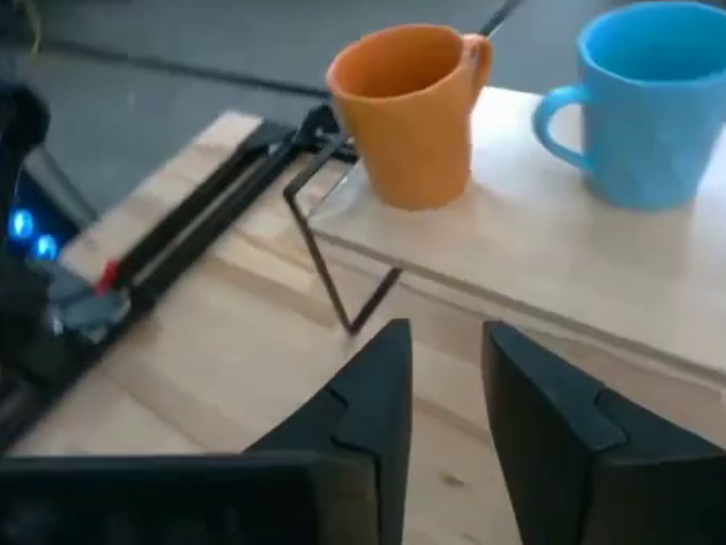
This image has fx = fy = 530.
What's the blue mug seen at [655, 99]'s width (m)? Digits only.

0.083

How wide does the hand have to open to take the orange cup seen at [409, 117] (m)? Digits only.

0.086

Need depth of the orange cup seen at [409, 117] from the camera. [m] Digits only.

0.306

